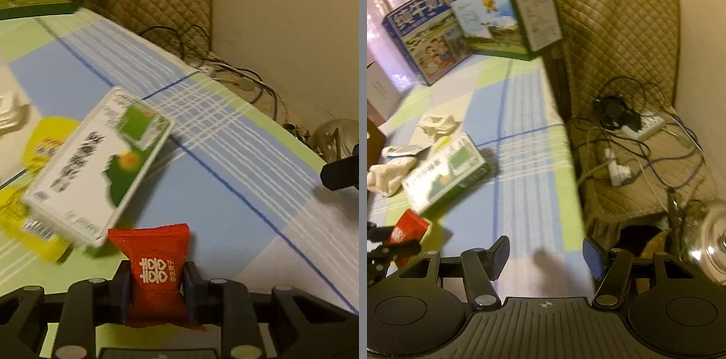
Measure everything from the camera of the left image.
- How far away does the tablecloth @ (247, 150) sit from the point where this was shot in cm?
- Looks like 23.9 cm.
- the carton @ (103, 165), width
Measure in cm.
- About 5.5 cm across.
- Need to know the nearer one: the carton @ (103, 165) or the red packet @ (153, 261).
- The closer one is the red packet.
